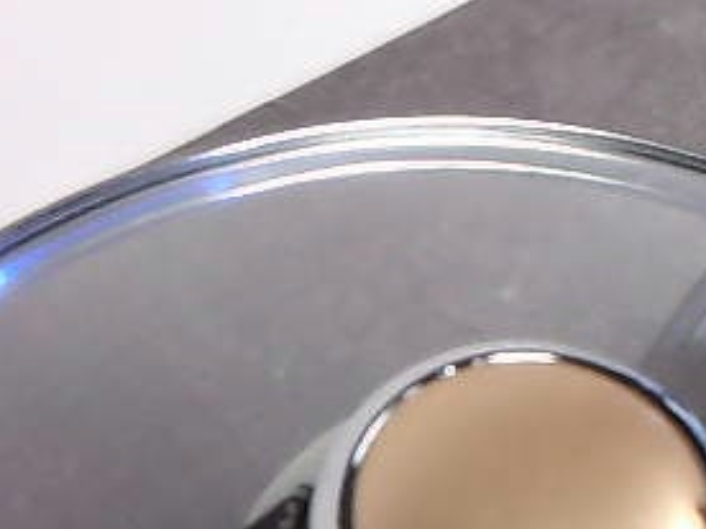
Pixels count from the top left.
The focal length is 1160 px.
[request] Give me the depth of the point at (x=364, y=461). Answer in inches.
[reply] ~4.4 inches
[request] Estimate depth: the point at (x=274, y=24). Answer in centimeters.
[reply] ~89.5 centimeters
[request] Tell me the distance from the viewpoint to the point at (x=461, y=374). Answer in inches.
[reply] ~4.6 inches
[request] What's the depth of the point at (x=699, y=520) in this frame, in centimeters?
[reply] ~10.5 centimeters
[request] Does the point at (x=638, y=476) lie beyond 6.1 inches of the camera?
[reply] no
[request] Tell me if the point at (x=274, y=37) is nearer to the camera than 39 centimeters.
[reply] no
